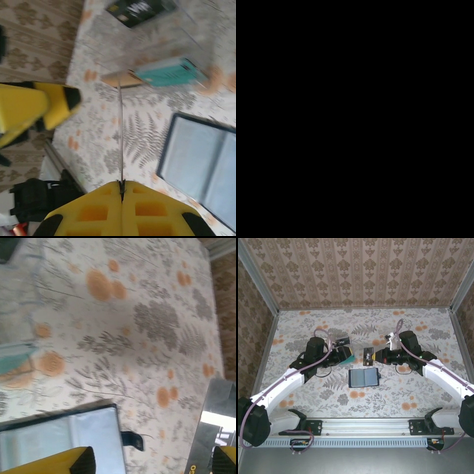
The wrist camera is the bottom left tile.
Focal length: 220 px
Fingers closer to the credit card @ (224,432) or the card holder @ (51,443)? Answer in a sentence.
=> I'd say the credit card.
